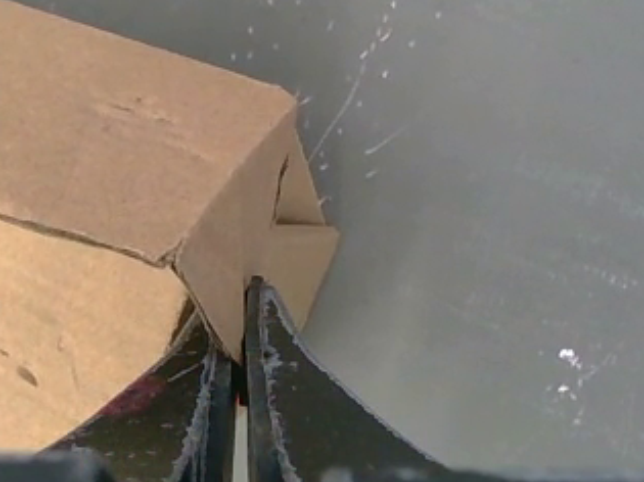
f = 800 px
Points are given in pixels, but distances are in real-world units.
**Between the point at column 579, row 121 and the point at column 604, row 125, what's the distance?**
Around 0.009 meters.

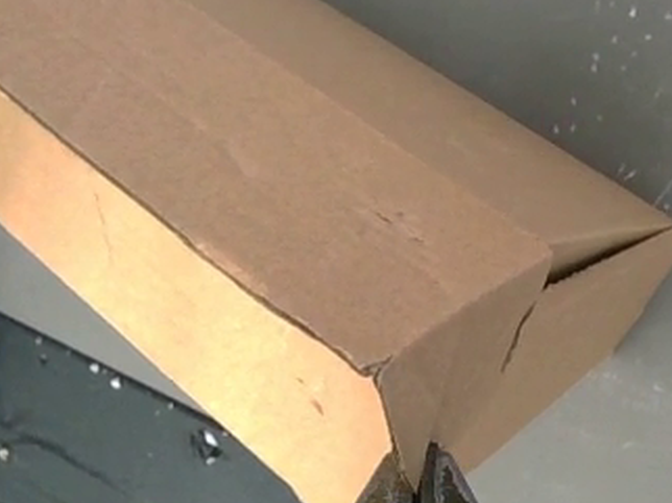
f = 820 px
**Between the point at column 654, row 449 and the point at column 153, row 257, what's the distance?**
Around 0.227 meters.

